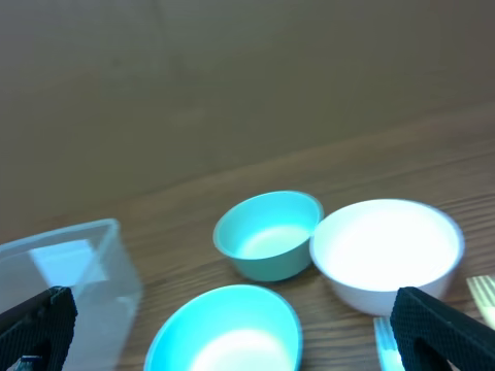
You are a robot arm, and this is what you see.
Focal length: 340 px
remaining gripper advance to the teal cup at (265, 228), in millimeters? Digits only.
295
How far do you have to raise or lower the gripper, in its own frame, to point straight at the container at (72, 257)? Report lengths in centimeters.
17.4 down
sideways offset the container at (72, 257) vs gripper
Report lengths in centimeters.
18.9 left
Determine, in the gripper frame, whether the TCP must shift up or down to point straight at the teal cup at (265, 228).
down
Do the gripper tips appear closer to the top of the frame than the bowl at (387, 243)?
no
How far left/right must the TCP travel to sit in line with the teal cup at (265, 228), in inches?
1.8 right
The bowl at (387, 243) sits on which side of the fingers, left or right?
right
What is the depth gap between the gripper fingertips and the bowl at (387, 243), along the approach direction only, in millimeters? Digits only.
200
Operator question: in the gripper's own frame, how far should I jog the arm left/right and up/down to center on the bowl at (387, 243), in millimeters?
153 right; 116 down
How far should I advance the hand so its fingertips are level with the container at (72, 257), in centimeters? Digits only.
25.3
